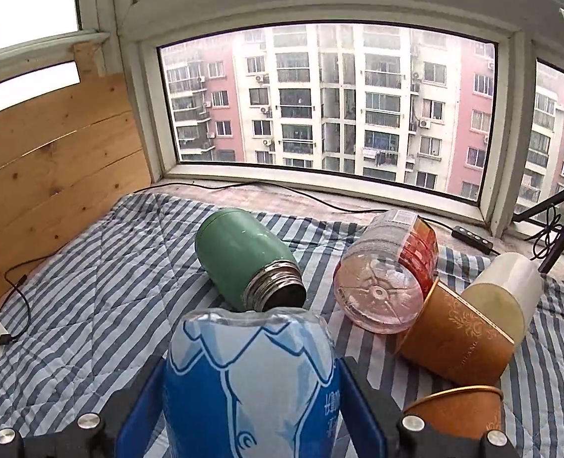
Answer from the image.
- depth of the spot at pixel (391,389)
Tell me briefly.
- About 207 mm from the camera.
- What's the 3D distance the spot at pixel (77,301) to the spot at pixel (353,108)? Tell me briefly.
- ~519 mm
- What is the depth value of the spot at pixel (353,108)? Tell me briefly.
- Roughly 508 mm from the viewpoint.
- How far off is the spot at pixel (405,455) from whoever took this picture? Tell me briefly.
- Looks like 60 mm.
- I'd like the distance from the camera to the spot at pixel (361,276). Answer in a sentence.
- It's roughly 249 mm from the lens.
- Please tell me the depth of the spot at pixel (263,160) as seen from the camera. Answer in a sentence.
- The spot at pixel (263,160) sits about 630 mm away.
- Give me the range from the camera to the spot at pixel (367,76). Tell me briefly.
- Roughly 468 mm.
